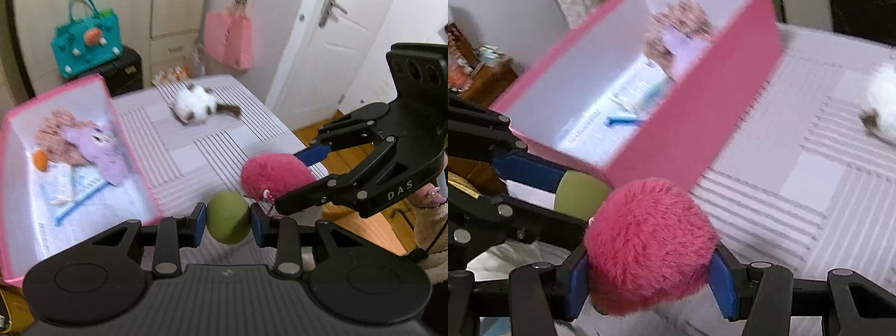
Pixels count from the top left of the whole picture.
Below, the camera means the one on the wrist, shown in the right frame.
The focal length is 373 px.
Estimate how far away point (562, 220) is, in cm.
16.4
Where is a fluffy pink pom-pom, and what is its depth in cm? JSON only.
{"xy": [652, 253], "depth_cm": 13.4}
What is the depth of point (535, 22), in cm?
149.4
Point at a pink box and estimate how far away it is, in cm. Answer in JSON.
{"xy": [695, 120], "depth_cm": 31.2}
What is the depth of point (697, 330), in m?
0.263
